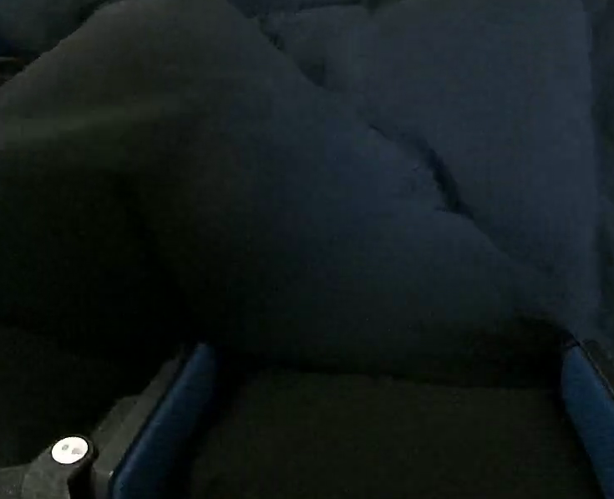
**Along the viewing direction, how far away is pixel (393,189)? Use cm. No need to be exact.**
Around 12 centimetres.

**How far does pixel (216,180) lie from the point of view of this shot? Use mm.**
I'd estimate 118 millimetres.

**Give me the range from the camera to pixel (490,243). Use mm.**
Close to 122 millimetres.

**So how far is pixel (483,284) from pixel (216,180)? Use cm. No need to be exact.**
7 centimetres

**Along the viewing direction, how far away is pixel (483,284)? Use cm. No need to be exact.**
About 12 centimetres from the camera.

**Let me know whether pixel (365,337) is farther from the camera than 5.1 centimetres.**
yes

